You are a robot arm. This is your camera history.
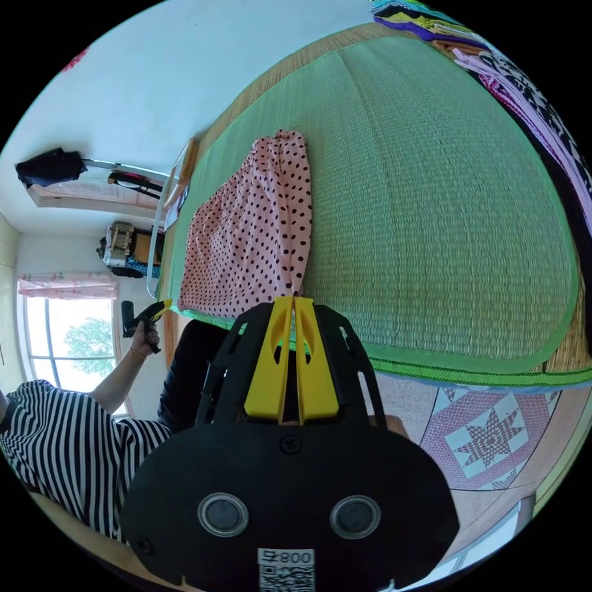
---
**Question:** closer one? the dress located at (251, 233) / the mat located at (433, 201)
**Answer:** the mat

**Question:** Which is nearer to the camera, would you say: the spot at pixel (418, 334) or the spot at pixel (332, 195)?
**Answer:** the spot at pixel (418, 334)

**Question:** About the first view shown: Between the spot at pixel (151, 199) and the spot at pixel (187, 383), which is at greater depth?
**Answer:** the spot at pixel (151, 199)

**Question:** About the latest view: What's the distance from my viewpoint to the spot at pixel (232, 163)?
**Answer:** 56.8 cm

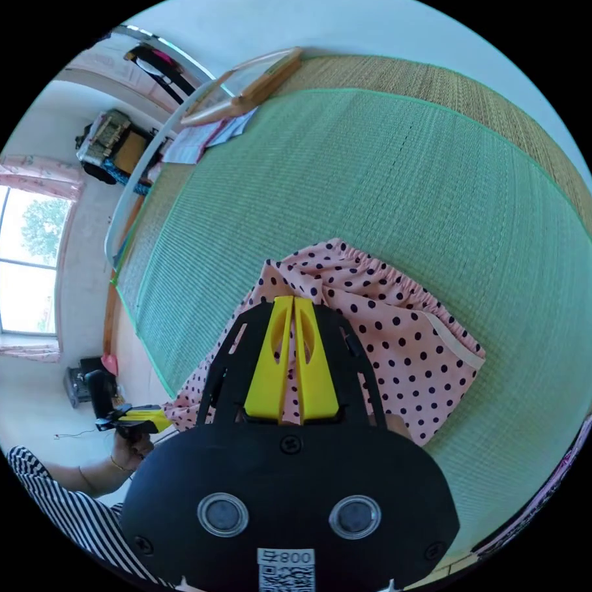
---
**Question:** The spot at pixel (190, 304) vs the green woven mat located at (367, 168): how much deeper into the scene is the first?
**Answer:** 13.3 cm

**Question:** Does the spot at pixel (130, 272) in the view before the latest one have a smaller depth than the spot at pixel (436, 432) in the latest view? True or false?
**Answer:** false

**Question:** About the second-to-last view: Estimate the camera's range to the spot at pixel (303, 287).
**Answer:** 30.7 cm

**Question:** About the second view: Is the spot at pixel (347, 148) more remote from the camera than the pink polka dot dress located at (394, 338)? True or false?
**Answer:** true

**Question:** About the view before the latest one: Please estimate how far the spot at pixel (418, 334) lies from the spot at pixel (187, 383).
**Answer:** 68.4 cm

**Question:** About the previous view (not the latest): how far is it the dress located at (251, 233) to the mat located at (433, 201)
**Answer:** 35.9 cm

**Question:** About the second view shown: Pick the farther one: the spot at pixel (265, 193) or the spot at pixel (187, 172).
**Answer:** the spot at pixel (187, 172)

